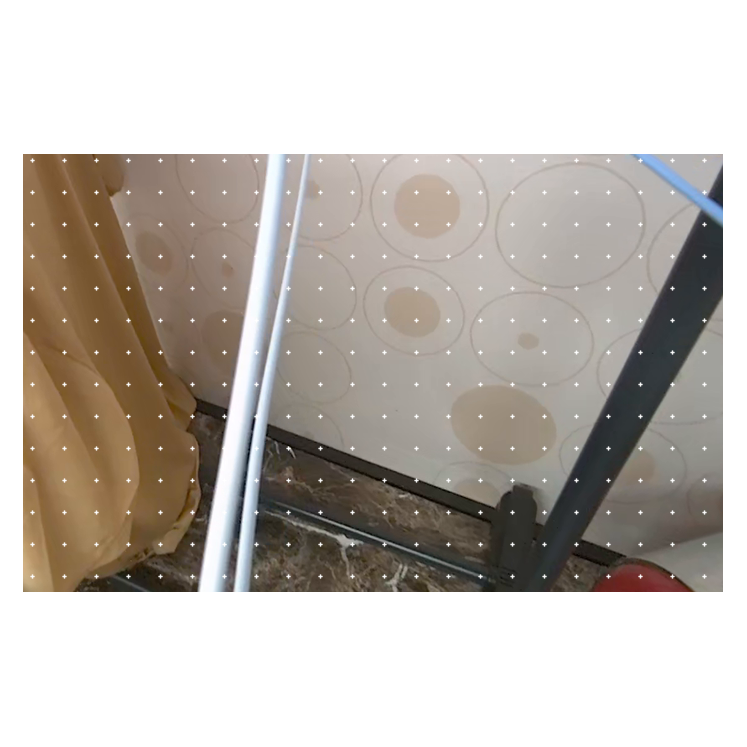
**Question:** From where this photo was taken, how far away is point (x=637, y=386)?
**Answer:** 33.4 centimeters

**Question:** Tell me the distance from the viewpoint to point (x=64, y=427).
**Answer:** 29.1 centimeters

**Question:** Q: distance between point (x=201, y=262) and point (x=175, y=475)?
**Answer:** 24.8 centimeters

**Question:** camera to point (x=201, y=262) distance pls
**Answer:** 67.9 centimeters

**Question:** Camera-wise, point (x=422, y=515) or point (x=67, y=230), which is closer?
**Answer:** point (x=67, y=230)

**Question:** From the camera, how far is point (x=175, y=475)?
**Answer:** 62.2 centimeters

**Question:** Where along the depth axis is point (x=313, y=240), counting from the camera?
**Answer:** 61.3 centimeters

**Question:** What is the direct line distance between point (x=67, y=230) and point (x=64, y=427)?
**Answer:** 22.8 centimeters

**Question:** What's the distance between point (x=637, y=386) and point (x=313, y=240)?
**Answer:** 36.6 centimeters

